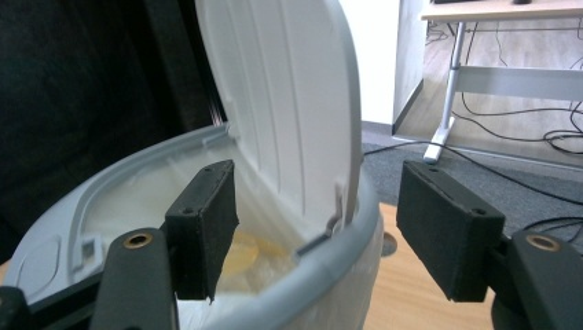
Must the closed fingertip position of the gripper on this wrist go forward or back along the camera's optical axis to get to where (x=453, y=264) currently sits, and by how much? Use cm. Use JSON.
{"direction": "back", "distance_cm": 4.1}

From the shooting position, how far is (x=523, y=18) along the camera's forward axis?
41.49 inches

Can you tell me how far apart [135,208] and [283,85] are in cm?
15.4

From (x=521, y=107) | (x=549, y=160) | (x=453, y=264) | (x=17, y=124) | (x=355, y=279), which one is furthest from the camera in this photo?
(x=521, y=107)

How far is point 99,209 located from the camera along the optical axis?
207 mm

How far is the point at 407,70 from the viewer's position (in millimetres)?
1772

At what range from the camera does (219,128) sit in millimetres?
265

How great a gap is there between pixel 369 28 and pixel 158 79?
1.077 metres

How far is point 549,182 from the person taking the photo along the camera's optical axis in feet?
4.329

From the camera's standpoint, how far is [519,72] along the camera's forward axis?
1.430 metres

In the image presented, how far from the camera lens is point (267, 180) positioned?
239 mm

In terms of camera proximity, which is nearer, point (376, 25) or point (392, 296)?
point (392, 296)

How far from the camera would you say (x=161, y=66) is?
145.0 centimetres

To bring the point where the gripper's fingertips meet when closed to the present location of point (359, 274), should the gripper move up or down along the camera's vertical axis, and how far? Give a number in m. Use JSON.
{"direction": "down", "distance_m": 0.046}

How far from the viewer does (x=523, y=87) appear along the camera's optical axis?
1.457 m

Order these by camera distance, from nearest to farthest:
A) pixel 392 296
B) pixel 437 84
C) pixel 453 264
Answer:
pixel 453 264, pixel 392 296, pixel 437 84

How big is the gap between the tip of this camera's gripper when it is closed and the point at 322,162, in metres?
0.039

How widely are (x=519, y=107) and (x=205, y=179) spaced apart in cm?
231.5

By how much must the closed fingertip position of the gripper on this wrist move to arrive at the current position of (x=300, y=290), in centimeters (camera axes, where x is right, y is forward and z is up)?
(-0.5, 1.3, -4.7)

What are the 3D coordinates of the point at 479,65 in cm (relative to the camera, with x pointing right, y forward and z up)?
(105.8, 166.8, 55.8)

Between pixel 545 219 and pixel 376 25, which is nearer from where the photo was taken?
pixel 545 219

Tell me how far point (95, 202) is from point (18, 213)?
1.275 meters

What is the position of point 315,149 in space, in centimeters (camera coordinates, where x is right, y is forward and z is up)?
(1.2, 15.2, 0.8)

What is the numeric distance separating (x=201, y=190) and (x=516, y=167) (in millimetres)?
1746

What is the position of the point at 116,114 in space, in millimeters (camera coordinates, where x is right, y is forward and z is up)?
(-777, 1322, 222)

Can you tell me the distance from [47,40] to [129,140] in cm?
49.5

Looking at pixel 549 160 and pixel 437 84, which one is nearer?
pixel 549 160
